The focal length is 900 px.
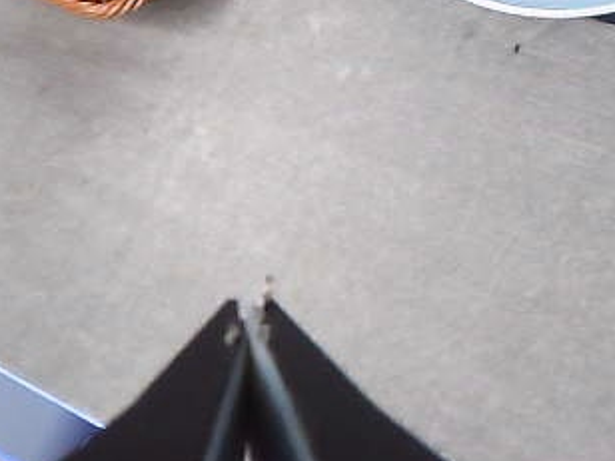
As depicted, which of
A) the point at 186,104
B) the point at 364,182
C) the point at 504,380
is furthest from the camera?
the point at 186,104

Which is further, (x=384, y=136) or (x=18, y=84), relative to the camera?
(x=18, y=84)

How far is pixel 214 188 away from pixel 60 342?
0.114 m

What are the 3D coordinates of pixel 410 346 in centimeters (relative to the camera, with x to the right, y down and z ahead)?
(4.7, 5.3, 42.9)

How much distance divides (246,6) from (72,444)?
0.248 meters

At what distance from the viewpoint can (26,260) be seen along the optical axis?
1.593 ft

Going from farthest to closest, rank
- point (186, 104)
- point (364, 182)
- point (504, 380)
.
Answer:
1. point (186, 104)
2. point (364, 182)
3. point (504, 380)

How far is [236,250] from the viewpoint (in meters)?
0.459

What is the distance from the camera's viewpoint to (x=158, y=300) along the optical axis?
464 mm

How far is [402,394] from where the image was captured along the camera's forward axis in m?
0.425

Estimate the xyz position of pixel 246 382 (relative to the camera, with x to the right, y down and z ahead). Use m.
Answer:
(-0.008, 0.019, 0.112)

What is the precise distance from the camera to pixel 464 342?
423 mm

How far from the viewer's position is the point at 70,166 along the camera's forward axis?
1.614 ft

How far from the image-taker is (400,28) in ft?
1.522

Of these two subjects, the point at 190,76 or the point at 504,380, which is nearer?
the point at 504,380

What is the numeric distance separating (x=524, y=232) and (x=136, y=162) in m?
0.204

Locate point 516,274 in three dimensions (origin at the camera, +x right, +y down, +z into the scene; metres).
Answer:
(0.095, 0.020, 0.424)

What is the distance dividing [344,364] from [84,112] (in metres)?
0.202

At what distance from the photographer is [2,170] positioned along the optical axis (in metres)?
0.501

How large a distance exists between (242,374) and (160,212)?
37.1 centimetres

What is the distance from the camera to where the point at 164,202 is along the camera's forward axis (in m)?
0.474

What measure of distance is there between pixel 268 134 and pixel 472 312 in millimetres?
136
